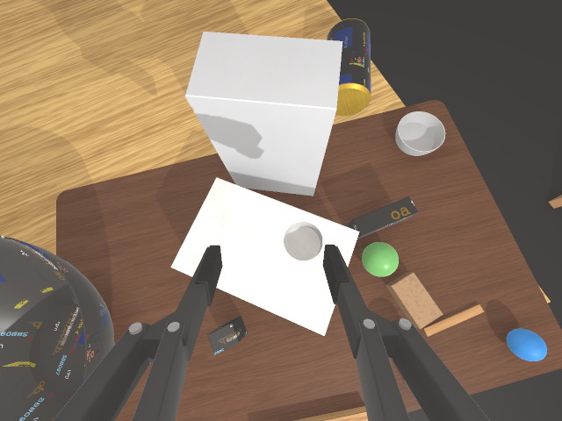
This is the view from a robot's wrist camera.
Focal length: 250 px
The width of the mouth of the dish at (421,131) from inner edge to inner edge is 6.4 centimeters.
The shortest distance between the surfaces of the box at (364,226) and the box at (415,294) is 6.3 centimeters.
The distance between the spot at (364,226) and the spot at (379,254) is 3.7 centimeters.
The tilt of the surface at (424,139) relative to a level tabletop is 0°.
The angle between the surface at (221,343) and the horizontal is 0°.
